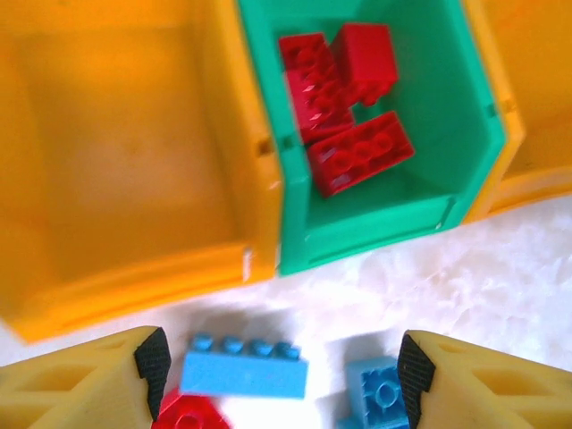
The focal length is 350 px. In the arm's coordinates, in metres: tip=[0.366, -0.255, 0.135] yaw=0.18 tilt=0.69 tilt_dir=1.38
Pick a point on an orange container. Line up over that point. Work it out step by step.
Orange container: pixel (141, 182)
Where the gripper would land: (223, 310)
Gap right in the picture ≈ -0.051 m
Gap up in the picture ≈ 0.073 m
Picture right, in the arm's axes = (cos(yaw), sin(yaw)) = (cos(0.18), sin(0.18)) = (0.984, 0.179)
Picture up, in the arm's axes = (-sin(yaw), cos(yaw)) = (-0.179, 0.984)
Move = gap right · picture right + gap up · picture up = -0.051 · (0.984, 0.179) + 0.073 · (-0.179, 0.984) = (-0.063, 0.063) m
Target = tip + move = (0.366, -0.255) + (-0.063, 0.063) = (0.303, -0.192) m
Length of the move = √((-0.063)² + 0.063²) = 0.089 m
Lined up before the move (within 0.02 m)? 0.089 ≥ 0.02, so no
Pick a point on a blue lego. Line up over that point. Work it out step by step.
Blue lego: pixel (227, 366)
Where the gripper would land: (223, 310)
Gap right in the picture ≈ -0.001 m
Gap up in the picture ≈ -0.024 m
Picture right, in the arm's axes = (cos(yaw), sin(yaw)) = (cos(0.18), sin(0.18)) = (0.984, 0.179)
Picture up, in the arm's axes = (-sin(yaw), cos(yaw)) = (-0.179, 0.984)
Move = gap right · picture right + gap up · picture up = -0.001 · (0.984, 0.179) + (-0.024) · (-0.179, 0.984) = (0.003, -0.024) m
Target = tip + move = (0.366, -0.255) + (0.003, -0.024) = (0.369, -0.279) m
Length of the move = √(0.003² + (-0.024)²) = 0.024 m
Lined up before the move (within 0.02 m)? 0.024 ≥ 0.02, so no
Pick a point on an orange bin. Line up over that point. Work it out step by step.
Orange bin: pixel (523, 37)
Where the gripper would land: (223, 310)
Gap right in the picture ≈ 0.215 m
Gap up in the picture ≈ 0.200 m
Picture right, in the arm's axes = (cos(yaw), sin(yaw)) = (cos(0.18), sin(0.18)) = (0.984, 0.179)
Picture up, in the arm's axes = (-sin(yaw), cos(yaw)) = (-0.179, 0.984)
Move = gap right · picture right + gap up · picture up = 0.215 · (0.984, 0.179) + 0.200 · (-0.179, 0.984) = (0.176, 0.235) m
Target = tip + move = (0.366, -0.255) + (0.176, 0.235) = (0.542, -0.020) m
Length of the move = √(0.176² + 0.235²) = 0.294 m
Lined up before the move (within 0.02 m)? 0.294 ≥ 0.02, so no
